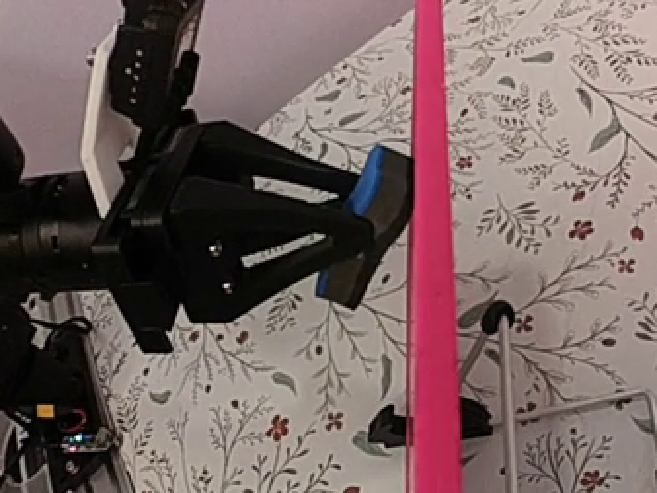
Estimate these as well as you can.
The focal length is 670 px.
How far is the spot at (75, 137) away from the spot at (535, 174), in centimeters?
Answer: My estimate is 49.0 cm.
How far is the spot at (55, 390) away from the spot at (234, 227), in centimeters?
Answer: My estimate is 38.0 cm.
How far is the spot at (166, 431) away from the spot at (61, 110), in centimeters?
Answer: My estimate is 37.5 cm.
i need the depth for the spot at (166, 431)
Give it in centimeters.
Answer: The camera is 50.7 cm from the spot at (166, 431).
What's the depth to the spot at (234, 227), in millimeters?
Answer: Somewhere near 261 mm.
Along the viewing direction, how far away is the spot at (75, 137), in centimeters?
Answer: Around 69.6 cm.
